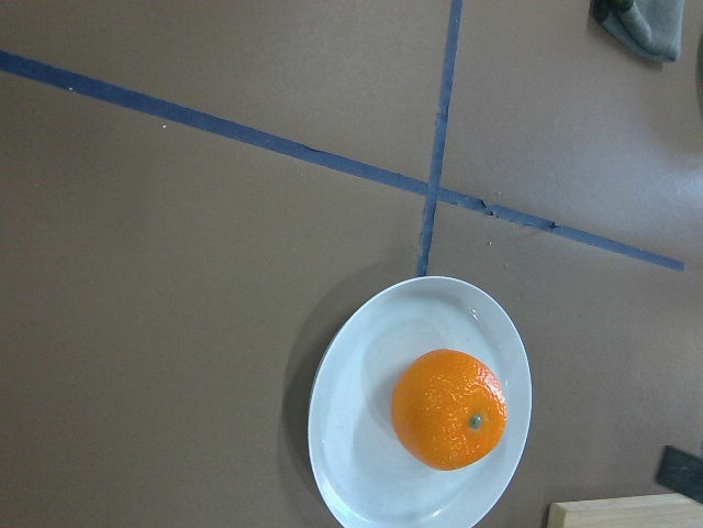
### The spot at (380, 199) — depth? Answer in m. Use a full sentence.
The camera is separated from the spot at (380, 199) by 0.361 meters.

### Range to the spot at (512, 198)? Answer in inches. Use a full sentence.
The spot at (512, 198) appears at a camera distance of 16.6 inches.

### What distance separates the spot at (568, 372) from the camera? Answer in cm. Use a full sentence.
The depth of the spot at (568, 372) is 45.4 centimeters.

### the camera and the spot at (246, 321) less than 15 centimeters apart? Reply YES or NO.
NO

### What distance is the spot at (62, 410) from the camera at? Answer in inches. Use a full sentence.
The distance from the camera to the spot at (62, 410) is 10.7 inches.

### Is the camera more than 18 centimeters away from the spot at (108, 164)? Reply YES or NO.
YES

